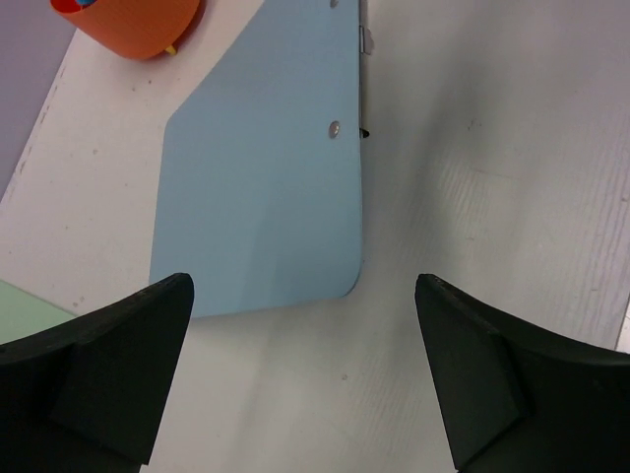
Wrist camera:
> To get my fingers lined up with the orange cup, which way and how far do I move sideways, in millimeters? Leave out the unit. Count right as positive.
-182
> What's the straight-line gap from fingertip to the blue board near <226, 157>, in millimeters? Leave out the unit.
226
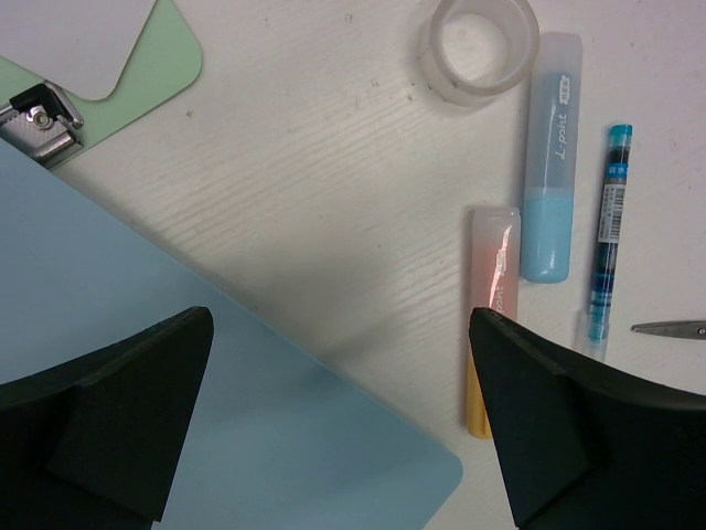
> To get my fingers lined up with the teal pen near <621, 133>, which way and how far do I move sideways, in millimeters? Leave out the unit. Use signs: + is right.
+140
> What's the straight-line gap from fingertip to the tape roll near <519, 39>, in millimeters? Leave out the unit.
154
